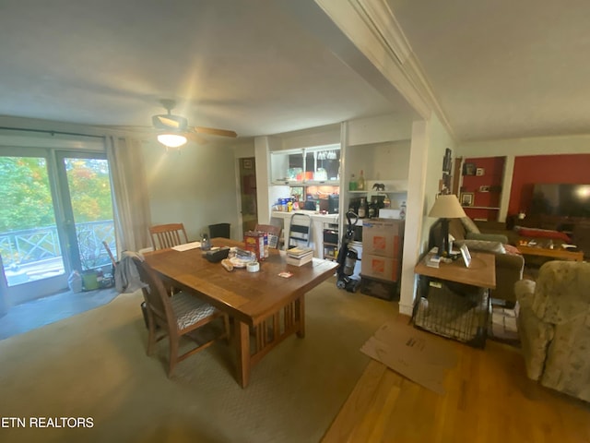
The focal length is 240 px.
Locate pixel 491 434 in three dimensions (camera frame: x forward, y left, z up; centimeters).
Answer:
(140, -116, -125)

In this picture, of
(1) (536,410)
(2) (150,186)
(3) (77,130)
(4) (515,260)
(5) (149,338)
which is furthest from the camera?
(2) (150,186)

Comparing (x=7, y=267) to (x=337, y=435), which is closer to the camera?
(x=337, y=435)

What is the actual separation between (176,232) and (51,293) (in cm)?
188

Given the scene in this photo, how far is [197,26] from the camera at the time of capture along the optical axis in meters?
1.22

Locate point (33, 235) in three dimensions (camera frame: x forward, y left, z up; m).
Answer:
(3.10, 3.40, -0.19)

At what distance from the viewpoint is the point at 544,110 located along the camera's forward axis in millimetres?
2586

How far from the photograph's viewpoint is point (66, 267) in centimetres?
337

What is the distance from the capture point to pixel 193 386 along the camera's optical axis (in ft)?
5.76

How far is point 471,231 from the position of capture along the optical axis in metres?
3.88

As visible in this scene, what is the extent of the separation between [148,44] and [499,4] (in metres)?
1.77

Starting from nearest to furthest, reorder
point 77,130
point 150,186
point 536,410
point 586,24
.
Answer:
point 586,24, point 536,410, point 77,130, point 150,186

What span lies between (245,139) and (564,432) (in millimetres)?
5055

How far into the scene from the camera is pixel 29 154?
297 cm

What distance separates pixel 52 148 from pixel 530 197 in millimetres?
7715

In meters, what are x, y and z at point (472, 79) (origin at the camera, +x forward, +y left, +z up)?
(1.82, -1.35, 1.08)

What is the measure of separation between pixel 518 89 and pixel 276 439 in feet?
10.4

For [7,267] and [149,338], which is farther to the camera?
[7,267]

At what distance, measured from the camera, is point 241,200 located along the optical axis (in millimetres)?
5480

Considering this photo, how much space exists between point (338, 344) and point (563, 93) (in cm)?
299

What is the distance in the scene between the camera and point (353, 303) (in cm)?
292

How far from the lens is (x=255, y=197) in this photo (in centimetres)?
551
